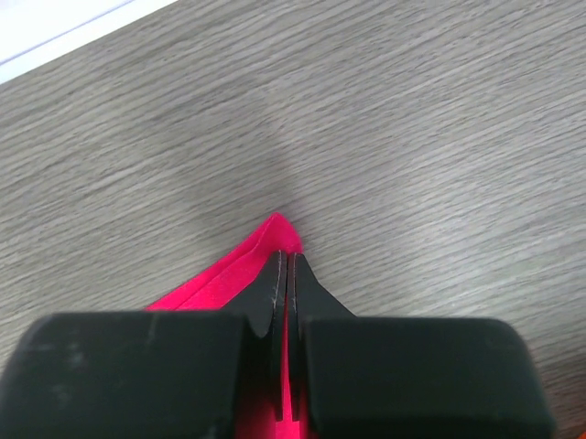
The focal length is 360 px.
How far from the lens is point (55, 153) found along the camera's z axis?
0.159 m

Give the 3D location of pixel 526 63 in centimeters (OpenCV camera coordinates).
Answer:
(9.2, -6.1, 14.0)

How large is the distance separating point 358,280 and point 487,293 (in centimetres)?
5.4

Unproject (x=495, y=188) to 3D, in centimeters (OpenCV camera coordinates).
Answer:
(8.2, -1.2, 14.5)

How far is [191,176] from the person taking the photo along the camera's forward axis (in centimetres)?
15.5

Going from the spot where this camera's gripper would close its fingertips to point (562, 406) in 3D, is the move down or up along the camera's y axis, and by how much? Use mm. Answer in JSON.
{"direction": "down", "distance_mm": 61}

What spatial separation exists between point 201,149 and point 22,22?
92 millimetres

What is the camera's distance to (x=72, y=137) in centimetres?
15.8

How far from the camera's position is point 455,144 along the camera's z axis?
0.475 feet

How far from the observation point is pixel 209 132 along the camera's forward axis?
15.2 centimetres

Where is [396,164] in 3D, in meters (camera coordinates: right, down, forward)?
(0.042, -0.023, 0.147)

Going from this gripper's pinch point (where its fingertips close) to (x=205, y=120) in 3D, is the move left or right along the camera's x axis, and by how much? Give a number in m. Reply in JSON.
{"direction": "left", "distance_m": 0.035}

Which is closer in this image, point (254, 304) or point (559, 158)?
point (254, 304)

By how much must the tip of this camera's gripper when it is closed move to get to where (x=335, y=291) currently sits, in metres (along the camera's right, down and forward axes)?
(0.020, 0.013, 0.005)

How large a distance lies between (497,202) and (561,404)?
9.0cm

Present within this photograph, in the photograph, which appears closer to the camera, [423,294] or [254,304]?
[254,304]

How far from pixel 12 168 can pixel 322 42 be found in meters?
0.149

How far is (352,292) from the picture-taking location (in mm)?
153

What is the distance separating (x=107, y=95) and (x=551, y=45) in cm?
18.3

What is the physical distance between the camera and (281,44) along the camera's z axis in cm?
14.7

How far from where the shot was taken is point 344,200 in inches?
5.92

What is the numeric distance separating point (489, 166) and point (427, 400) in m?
0.138

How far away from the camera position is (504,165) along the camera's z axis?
5.66 inches

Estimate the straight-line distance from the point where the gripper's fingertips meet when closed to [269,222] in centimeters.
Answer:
1.8
